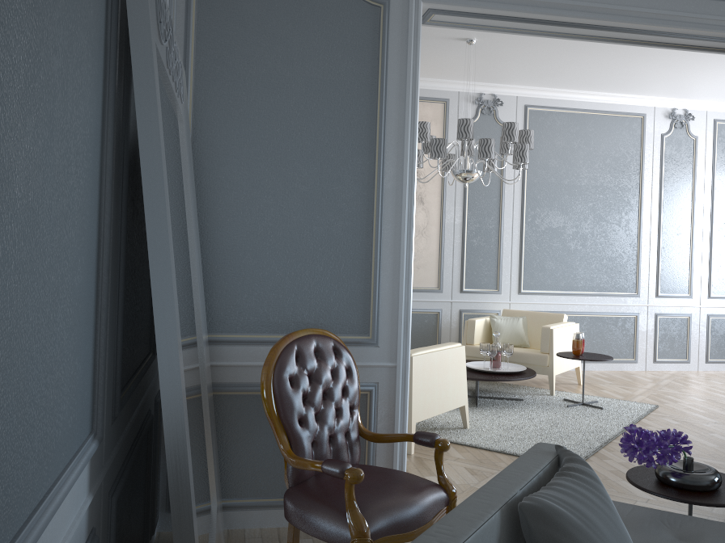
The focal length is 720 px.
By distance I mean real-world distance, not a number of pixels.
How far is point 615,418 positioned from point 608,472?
4.22 feet

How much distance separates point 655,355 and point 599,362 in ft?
1.98

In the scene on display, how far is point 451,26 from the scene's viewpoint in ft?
10.6

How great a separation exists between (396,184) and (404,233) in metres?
0.21

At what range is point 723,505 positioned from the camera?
223 centimetres

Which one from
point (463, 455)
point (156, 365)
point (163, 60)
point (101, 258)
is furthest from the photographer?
point (463, 455)

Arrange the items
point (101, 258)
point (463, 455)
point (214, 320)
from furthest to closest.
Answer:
point (463, 455), point (214, 320), point (101, 258)

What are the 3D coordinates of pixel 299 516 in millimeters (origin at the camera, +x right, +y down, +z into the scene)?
(-207, 811, 2403)

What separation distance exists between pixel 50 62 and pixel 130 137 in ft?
2.56

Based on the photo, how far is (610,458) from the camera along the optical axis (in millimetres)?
4088

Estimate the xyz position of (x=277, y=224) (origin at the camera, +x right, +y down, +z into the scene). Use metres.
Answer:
(-0.34, -0.19, 2.89)

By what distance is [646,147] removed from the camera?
7147mm

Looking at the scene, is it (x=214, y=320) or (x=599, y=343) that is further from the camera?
(x=599, y=343)

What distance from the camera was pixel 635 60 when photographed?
5759 mm

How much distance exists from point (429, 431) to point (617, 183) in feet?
12.6

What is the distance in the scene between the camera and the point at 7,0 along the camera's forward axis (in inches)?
29.9

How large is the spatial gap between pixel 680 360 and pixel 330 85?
5.76m

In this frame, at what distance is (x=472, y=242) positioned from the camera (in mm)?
6855

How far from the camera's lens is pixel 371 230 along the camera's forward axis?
297 centimetres

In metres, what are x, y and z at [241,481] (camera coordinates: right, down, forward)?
(-0.48, 0.84, 2.91)

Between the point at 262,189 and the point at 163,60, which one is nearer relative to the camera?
the point at 163,60

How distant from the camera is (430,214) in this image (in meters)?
6.77

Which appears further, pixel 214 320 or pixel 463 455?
pixel 463 455
